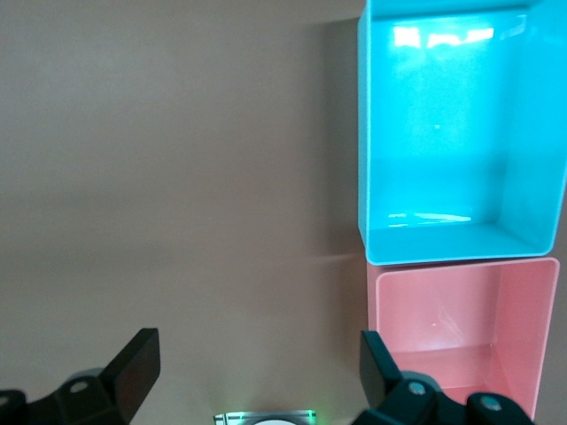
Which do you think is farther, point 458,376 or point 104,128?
point 458,376

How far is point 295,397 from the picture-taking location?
62.5cm

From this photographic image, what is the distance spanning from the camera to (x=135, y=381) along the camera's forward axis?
12.6 cm

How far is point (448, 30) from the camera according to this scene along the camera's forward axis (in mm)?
445

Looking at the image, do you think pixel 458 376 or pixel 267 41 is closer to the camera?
pixel 267 41

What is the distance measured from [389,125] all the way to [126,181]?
15.30 inches

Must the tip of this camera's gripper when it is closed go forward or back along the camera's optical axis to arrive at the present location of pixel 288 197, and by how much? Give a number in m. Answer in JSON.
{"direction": "forward", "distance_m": 0.347}

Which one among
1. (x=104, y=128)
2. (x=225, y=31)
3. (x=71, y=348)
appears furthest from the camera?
(x=71, y=348)

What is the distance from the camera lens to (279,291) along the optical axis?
0.56 meters

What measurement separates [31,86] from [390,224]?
1.790 ft

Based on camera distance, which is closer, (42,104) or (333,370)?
(42,104)

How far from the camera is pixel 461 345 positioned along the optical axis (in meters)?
0.59

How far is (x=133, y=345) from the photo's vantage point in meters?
0.13

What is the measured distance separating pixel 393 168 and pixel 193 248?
326mm

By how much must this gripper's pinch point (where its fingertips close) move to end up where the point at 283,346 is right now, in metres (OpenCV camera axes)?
(0.006, 0.170, 0.427)

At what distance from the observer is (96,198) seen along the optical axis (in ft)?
1.67

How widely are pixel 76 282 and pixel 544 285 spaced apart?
0.70m

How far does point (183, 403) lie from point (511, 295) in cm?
59.4

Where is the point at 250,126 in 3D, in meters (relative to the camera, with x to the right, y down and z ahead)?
(-0.050, -0.123, 0.479)

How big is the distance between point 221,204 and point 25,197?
0.966 feet

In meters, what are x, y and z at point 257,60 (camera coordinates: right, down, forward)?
(-0.038, -0.204, 0.454)

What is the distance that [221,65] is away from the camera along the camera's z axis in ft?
1.49

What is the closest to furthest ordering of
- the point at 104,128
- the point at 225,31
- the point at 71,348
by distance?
the point at 225,31 → the point at 104,128 → the point at 71,348

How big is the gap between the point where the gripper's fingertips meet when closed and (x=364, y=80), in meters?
0.34

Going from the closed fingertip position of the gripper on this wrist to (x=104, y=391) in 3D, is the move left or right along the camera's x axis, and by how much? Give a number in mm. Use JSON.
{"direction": "left", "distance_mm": 47}

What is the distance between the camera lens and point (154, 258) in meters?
0.54

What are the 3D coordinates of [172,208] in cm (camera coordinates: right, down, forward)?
(-17.0, -0.8, 51.4)
